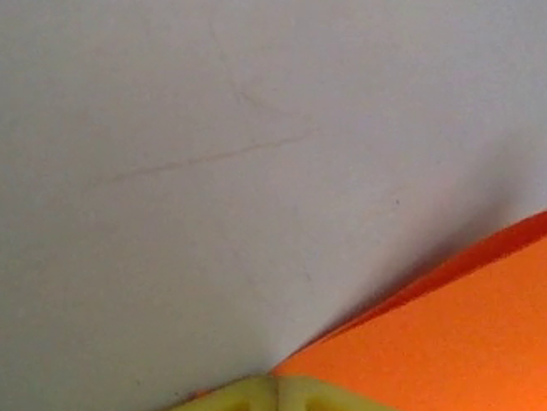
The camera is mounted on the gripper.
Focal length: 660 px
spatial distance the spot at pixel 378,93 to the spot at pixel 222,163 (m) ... 0.028
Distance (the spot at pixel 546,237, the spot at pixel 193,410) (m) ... 0.069
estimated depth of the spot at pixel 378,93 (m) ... 0.092
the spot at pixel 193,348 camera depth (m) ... 0.082
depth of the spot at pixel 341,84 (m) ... 0.086
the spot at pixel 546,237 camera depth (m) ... 0.116
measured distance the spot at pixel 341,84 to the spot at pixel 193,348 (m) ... 0.038
